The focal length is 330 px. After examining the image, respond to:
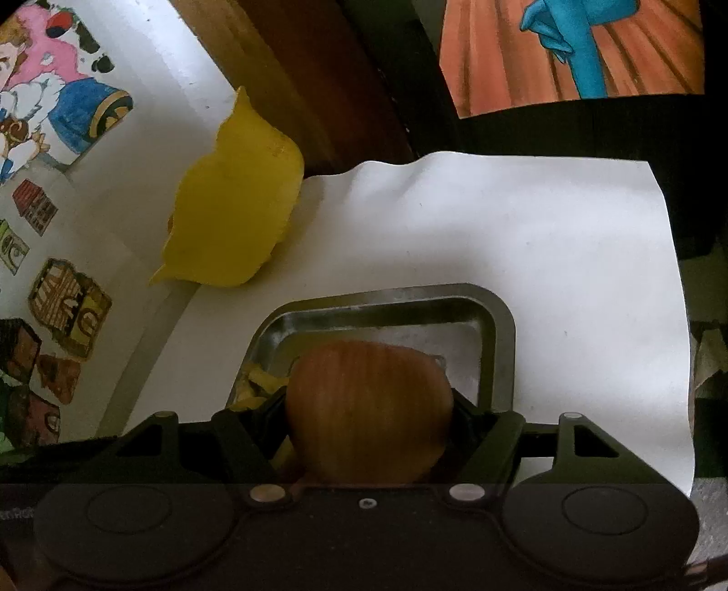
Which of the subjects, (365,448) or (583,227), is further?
(583,227)

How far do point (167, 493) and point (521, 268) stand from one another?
0.28 metres

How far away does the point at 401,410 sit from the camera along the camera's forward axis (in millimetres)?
101

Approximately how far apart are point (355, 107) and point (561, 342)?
0.49 m

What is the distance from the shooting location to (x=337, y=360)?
111 millimetres

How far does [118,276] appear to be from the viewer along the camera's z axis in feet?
1.15

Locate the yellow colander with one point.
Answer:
[232,218]

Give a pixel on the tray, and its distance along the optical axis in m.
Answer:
(500, 328), 0.201 m

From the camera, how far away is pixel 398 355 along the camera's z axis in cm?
11.4

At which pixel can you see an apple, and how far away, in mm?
(368, 409), 100 mm

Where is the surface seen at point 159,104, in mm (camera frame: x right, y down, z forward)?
(-292, -293, 353)

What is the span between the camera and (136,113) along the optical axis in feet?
1.08

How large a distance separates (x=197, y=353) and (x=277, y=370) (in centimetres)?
16.3

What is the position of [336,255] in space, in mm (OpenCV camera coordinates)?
(-31, -62, 370)

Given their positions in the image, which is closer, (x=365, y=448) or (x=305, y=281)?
(x=365, y=448)

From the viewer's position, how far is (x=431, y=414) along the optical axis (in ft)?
0.34

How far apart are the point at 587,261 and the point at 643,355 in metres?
0.10

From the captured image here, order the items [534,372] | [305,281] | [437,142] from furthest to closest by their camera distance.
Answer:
[437,142], [305,281], [534,372]

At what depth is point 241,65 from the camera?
0.38 meters

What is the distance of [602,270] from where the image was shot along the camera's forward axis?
0.23m
